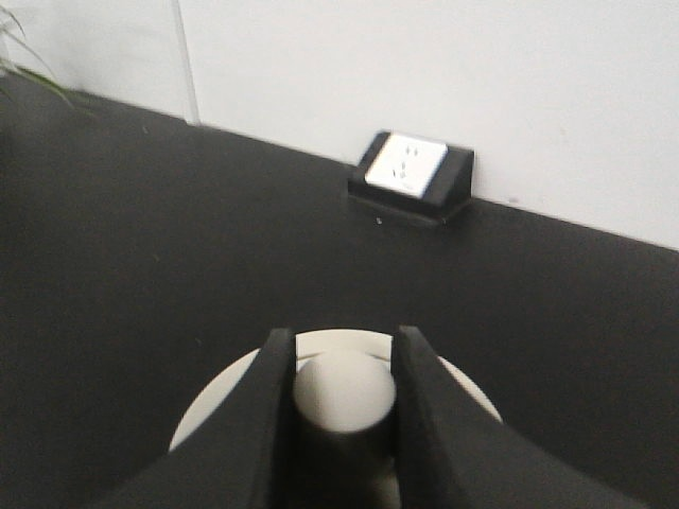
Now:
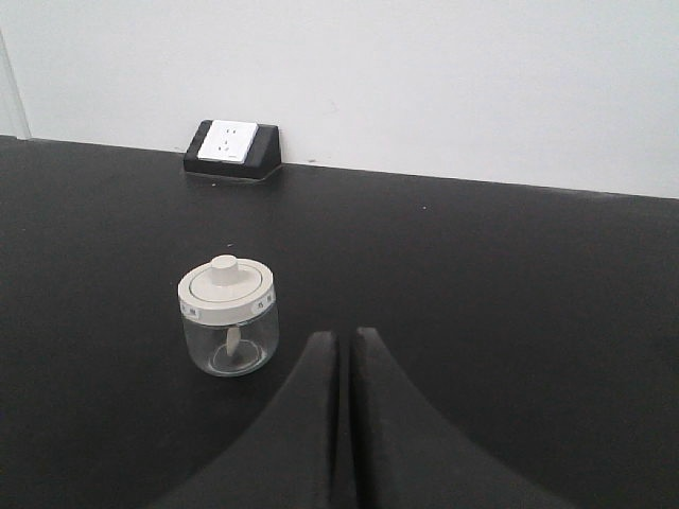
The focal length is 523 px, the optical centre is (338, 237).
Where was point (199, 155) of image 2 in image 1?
[368, 178]
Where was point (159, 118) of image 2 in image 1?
[330, 120]
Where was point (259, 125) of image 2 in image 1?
[449, 148]
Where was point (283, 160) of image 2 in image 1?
[473, 193]
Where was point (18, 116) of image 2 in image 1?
[189, 97]
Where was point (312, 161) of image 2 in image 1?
[514, 201]
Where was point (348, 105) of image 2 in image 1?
[586, 136]
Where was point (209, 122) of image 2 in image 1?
[386, 135]
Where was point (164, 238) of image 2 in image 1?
[307, 303]
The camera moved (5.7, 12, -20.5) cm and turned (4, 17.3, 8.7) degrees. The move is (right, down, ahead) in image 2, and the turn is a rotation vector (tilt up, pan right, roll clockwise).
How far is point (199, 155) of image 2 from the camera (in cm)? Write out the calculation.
Same point in image 1: (368, 178)
Lens distortion: small
Without the rotation = (368, 178) rotated by (-4, -17.3, -8.7) degrees = (201, 222)
Disparity in y = 222 - 155 = 67 px
Pixels from centre = 222 - 237 = -15 px
Depth = (focal length * move down - pixels from centre * move ahead) / disparity = (523 * 12 - (-15) * (-20.5)) / 67 = (6276 - 307.5) / 67 = 5968.5 / 67 = 89.1 cm
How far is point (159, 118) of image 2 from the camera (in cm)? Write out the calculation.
Same point in image 1: (330, 120)
Lens distortion: small
Without the rotation = (330, 120) rotated by (-4, -17.3, -8.7) degrees = (152, 167)
Disparity in y = 167 - 118 = 49 px
Pixels from centre = 167 - 237 = -70 px
Depth = (focal length * move down - pixels from centre * move ahead) / disparity = (523 * 12 - (-70) * (-20.5)) / 49 = (6276 - 1435) / 49 = 4841 / 49 = 98.8 cm
